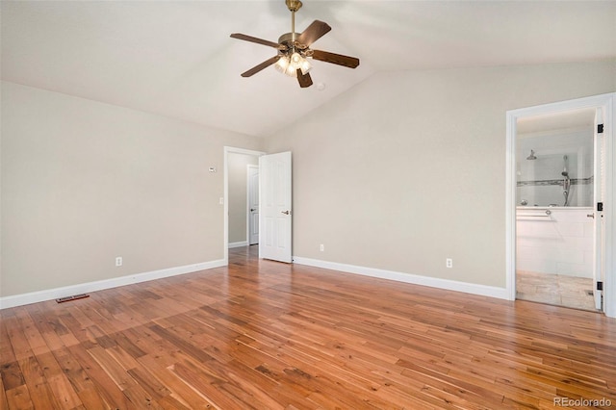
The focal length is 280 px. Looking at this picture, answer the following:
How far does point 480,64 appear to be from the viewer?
3455 millimetres

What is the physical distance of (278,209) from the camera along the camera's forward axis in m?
5.79

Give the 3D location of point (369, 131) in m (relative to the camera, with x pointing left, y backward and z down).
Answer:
(-1.00, -4.57, -1.21)

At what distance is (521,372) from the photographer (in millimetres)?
1955

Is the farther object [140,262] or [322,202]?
[322,202]

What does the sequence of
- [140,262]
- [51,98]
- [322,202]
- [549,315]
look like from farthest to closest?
[322,202]
[140,262]
[51,98]
[549,315]

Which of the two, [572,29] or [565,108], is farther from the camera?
[565,108]

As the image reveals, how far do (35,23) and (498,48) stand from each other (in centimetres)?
451

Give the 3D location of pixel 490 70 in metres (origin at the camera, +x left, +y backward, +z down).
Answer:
(-2.30, -3.51, -1.69)

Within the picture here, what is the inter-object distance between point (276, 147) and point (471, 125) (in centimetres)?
360

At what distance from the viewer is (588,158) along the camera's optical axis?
4.77m

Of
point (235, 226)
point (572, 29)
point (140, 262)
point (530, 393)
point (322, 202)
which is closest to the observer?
point (530, 393)

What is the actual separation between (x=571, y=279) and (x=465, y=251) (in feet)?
6.85

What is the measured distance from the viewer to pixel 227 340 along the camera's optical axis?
2461 mm

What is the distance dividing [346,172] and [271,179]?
5.81 feet

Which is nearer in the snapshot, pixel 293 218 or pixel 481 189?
pixel 481 189

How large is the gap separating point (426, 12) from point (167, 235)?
458 centimetres

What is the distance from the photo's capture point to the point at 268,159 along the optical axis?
5.94 metres

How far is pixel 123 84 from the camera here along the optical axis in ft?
11.7

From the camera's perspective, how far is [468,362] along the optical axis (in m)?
2.10

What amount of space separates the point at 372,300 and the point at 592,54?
344cm

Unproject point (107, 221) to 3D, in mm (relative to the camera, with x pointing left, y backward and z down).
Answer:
(2841, -3943, 238)

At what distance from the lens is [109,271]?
397 cm
